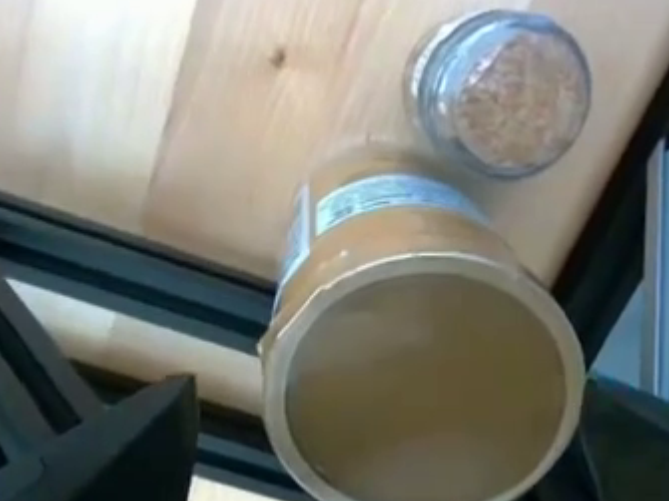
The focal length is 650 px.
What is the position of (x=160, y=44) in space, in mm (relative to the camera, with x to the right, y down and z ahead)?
(-54, -64, 204)

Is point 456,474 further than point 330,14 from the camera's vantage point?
No

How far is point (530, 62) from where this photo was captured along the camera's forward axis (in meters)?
0.153

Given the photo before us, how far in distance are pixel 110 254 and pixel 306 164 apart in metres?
0.071

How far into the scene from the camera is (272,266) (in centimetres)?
22.9

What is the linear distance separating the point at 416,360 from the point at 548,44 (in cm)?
8.3

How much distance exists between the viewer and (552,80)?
0.154 metres

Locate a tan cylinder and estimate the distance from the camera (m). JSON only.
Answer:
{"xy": [420, 360], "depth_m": 0.116}

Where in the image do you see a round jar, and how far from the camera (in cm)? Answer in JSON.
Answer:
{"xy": [500, 90], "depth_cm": 15.5}

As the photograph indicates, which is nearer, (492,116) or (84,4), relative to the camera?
(492,116)

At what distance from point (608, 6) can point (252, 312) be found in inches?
5.79

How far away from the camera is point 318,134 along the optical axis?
0.216 metres

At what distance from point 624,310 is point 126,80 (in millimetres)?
185

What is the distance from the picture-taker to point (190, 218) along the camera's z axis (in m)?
0.224

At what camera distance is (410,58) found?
20.1 cm

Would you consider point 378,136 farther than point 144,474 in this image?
Yes

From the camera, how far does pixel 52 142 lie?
214mm

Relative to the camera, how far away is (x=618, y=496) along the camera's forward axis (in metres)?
0.092

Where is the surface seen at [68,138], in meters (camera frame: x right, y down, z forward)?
(-0.088, -0.037, 0.213)
